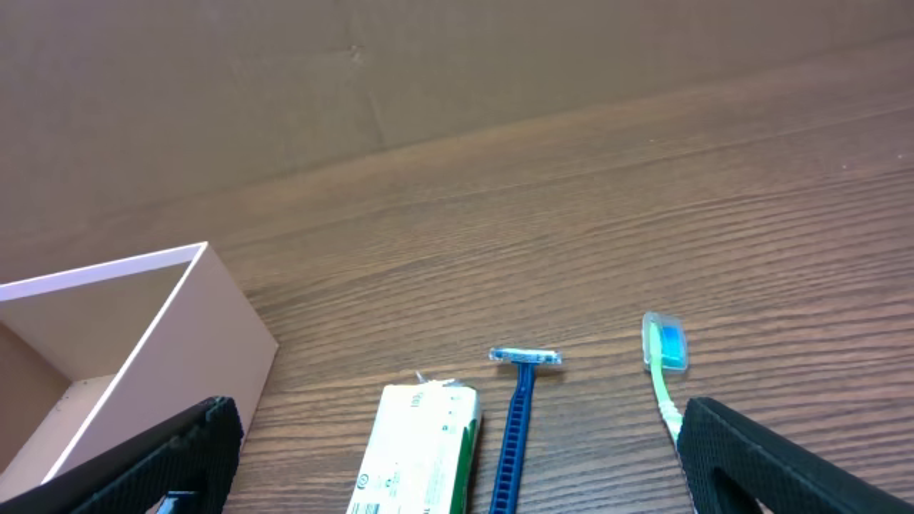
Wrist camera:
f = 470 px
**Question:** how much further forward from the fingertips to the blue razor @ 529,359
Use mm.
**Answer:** approximately 160 mm

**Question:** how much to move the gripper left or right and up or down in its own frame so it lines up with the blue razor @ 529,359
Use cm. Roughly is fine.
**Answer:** right 5 cm, down 10 cm

